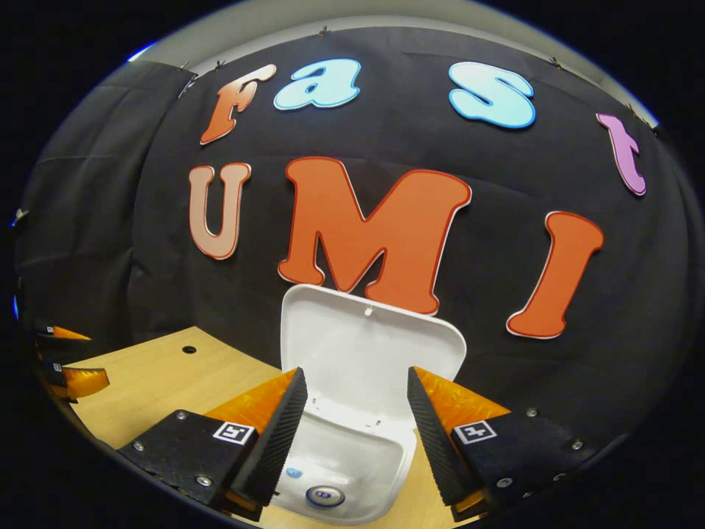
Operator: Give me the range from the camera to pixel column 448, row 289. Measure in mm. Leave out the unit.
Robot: 407
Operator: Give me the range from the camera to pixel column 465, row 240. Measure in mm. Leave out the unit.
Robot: 375
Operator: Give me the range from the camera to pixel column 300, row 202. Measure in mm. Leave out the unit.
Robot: 445
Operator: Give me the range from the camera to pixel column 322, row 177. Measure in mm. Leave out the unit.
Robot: 419
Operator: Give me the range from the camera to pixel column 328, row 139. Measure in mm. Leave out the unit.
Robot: 404
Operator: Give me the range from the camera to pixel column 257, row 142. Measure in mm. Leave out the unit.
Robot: 451
